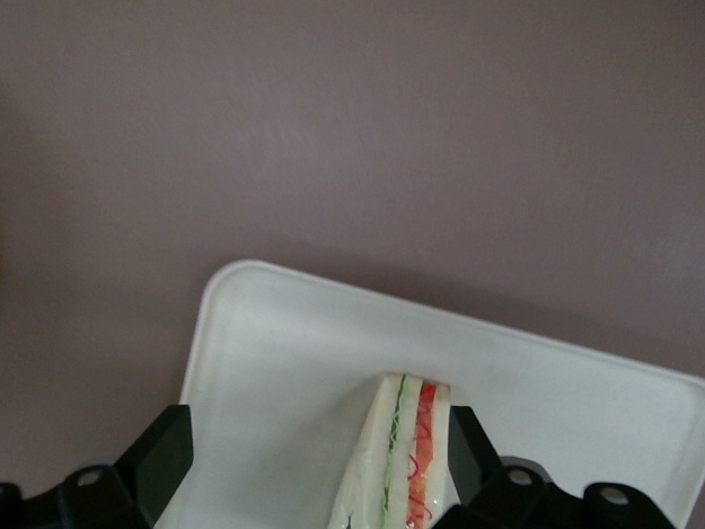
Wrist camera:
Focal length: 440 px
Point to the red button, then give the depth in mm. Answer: This image doesn't seem to have a red button in it.
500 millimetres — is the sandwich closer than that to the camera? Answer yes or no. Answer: Yes
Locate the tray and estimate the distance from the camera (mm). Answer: 287,335, 308 millimetres
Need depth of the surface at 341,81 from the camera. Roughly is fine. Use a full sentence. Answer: The picture puts the surface at 341,81 at a depth of 290 millimetres.
